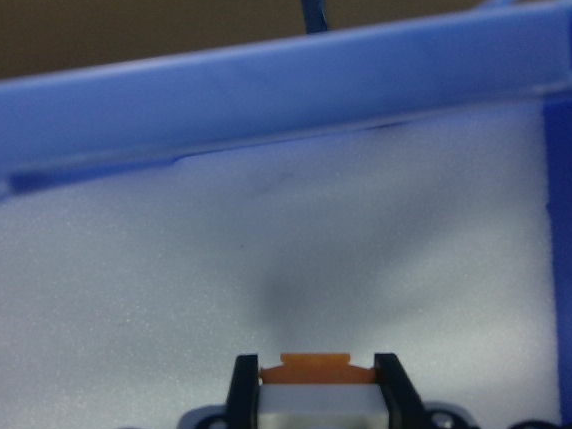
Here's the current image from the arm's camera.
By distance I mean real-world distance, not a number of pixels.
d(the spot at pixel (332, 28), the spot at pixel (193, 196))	9.4 cm
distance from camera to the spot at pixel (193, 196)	20.4 cm
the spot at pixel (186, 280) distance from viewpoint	21.0 cm
